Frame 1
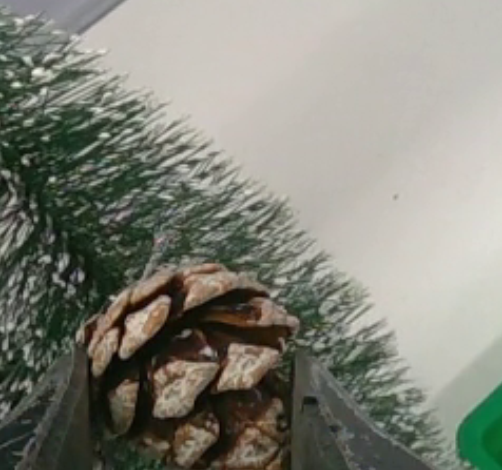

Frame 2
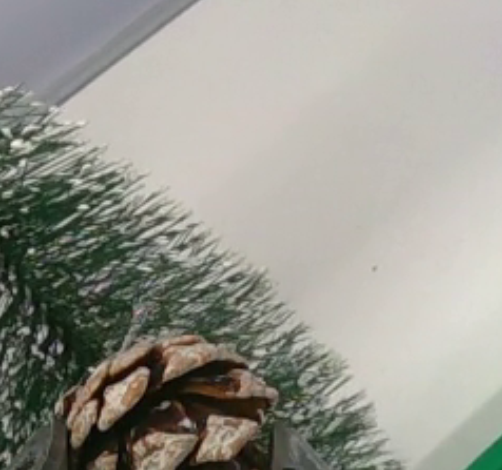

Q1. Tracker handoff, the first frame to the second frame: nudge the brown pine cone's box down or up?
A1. down

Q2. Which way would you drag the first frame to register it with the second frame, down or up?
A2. down

